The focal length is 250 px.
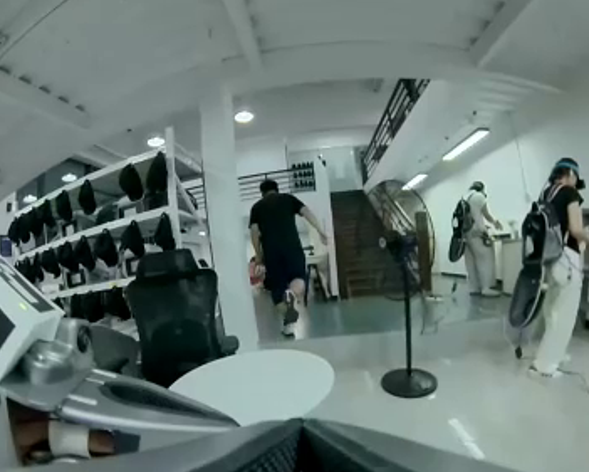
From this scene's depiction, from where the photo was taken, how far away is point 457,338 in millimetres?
1861

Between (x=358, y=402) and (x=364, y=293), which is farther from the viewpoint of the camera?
(x=364, y=293)

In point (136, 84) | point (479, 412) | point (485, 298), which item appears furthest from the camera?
point (485, 298)

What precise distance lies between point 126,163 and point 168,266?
0.91m

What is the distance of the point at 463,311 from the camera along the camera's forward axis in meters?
2.23

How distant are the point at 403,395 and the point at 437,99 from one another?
3428 millimetres

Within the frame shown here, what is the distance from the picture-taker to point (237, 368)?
738mm

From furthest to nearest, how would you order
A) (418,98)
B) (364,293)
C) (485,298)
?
(364,293) > (418,98) > (485,298)

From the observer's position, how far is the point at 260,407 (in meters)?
0.49

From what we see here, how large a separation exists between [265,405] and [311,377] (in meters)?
0.17

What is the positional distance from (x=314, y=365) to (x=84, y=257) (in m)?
1.90

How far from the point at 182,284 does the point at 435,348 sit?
81.27 inches

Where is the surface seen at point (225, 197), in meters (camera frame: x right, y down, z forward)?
(-0.570, -0.330, 2.123)

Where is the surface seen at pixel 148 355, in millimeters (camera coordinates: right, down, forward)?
(-805, 607, 1167)

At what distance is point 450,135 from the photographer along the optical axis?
3.82m

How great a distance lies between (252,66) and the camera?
6.923 feet

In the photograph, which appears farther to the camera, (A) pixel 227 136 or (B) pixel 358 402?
(A) pixel 227 136

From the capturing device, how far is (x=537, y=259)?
4.133 ft

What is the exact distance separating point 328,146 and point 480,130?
5.00m

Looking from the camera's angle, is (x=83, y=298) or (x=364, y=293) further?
(x=364, y=293)

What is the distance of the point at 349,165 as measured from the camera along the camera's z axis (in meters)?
7.46

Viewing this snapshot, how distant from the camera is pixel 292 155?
25.249 ft

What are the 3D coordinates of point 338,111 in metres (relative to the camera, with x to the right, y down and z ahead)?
(1.107, -3.324, 6.602)
